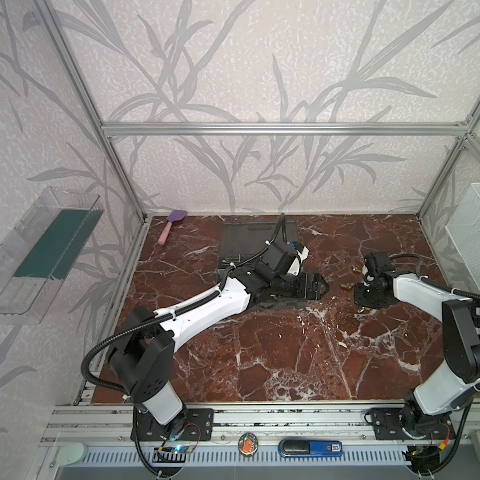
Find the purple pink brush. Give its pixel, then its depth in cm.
(176, 215), 124.9 cm
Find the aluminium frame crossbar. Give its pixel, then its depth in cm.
(111, 129), 96.2 cm
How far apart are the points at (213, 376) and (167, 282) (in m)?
0.37
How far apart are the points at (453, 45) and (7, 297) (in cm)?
126.3
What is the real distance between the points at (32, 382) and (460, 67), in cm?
141.5
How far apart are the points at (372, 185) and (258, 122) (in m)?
0.52
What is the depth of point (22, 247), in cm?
68.5
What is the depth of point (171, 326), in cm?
46.6
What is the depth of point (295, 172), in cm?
113.2
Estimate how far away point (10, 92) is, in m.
0.65
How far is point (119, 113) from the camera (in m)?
0.94
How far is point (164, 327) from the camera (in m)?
0.46
